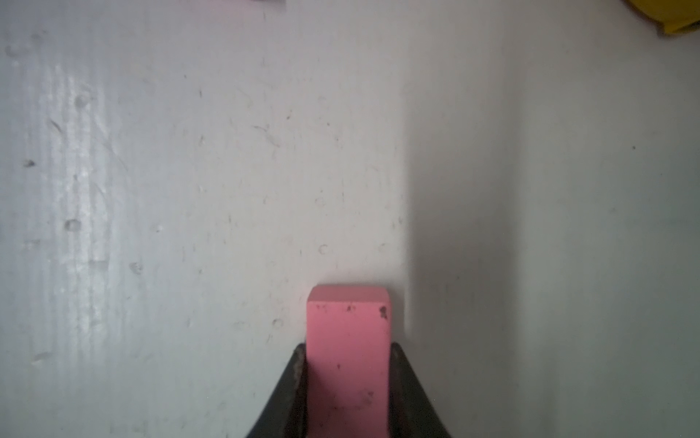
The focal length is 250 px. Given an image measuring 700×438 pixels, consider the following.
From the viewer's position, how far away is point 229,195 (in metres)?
0.088

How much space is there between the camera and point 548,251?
13.1cm

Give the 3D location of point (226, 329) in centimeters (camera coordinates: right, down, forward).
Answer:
(-4.4, 3.9, 9.0)

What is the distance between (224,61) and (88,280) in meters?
0.080

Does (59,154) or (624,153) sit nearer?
(59,154)

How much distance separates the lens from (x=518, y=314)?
127mm

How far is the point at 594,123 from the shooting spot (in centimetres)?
13.7

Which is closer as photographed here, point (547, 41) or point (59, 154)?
point (59, 154)

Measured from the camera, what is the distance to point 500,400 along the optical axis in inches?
4.98

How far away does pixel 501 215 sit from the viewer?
122mm

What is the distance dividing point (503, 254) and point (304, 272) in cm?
9.9

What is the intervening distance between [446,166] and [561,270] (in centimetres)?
8.9

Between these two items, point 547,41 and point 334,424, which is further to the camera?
point 547,41

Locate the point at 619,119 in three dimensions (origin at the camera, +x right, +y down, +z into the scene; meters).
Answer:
(0.159, -0.053, 0.143)

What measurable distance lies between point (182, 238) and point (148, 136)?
33 mm

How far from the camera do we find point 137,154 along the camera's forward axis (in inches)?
3.16

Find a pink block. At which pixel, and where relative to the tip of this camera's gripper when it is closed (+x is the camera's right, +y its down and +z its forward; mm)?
(347, 323), offset (-1, -17, -13)

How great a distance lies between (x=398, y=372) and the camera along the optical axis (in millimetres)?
77
